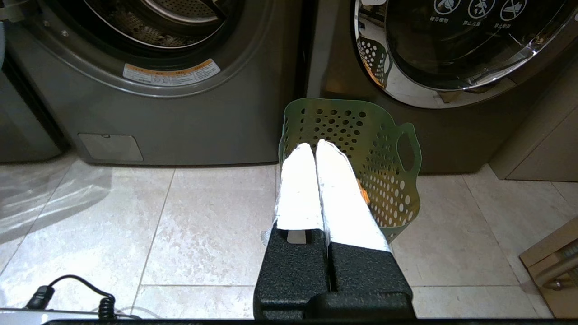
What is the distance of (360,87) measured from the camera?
776mm

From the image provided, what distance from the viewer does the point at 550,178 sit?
106.6 cm

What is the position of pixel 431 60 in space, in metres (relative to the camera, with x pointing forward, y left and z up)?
(0.728, -0.358, 0.252)

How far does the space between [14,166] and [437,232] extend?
138.2 centimetres

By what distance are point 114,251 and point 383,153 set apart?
0.769 meters

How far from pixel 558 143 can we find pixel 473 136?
0.284m

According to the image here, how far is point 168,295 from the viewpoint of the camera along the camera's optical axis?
712 mm

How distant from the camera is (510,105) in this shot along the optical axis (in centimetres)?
83.5

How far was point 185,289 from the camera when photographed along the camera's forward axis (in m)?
0.724

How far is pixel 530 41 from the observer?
0.700m

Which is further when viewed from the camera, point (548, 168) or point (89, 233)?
point (548, 168)

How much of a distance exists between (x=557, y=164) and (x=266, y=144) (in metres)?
1.019

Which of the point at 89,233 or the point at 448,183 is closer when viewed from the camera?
the point at 89,233

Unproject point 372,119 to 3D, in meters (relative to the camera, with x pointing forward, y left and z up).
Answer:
(0.803, -0.228, 0.112)

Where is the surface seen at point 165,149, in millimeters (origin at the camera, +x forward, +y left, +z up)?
(916, 394, 35)

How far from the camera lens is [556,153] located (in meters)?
0.960

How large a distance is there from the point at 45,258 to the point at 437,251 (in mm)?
1086

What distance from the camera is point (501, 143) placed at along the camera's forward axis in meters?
0.949

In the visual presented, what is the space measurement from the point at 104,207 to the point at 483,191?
1.265m

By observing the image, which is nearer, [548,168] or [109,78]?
[109,78]

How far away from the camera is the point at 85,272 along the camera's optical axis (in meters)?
0.737
